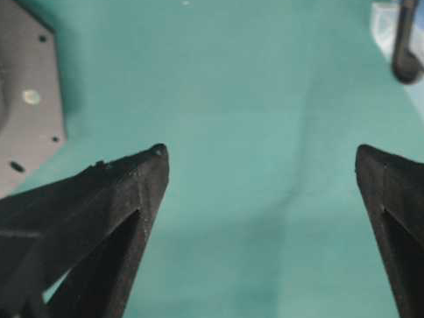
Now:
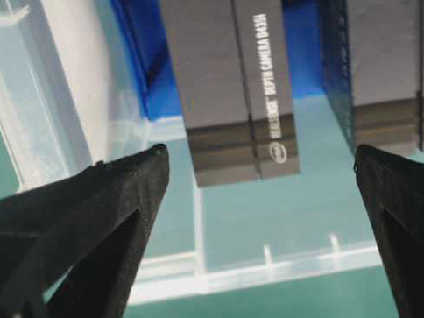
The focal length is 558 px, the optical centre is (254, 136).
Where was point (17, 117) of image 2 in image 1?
out of view
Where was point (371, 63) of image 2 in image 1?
out of view
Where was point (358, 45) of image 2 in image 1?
out of view
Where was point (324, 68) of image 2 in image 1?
out of view
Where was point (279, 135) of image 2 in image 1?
out of view
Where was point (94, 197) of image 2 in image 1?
on the gripper
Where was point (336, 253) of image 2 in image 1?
out of view
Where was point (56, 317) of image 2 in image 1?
on the gripper
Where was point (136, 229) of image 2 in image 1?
on the gripper
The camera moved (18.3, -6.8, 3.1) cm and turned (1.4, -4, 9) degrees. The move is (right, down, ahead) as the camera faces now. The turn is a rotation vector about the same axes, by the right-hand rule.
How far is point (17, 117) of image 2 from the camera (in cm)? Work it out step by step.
Same point in image 1: out of view, so can't triangulate
Depth by eye ≈ 19.5 cm
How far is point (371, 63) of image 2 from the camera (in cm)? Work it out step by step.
Same point in image 1: out of view, so can't triangulate
Depth by eye ≈ 25.0 cm
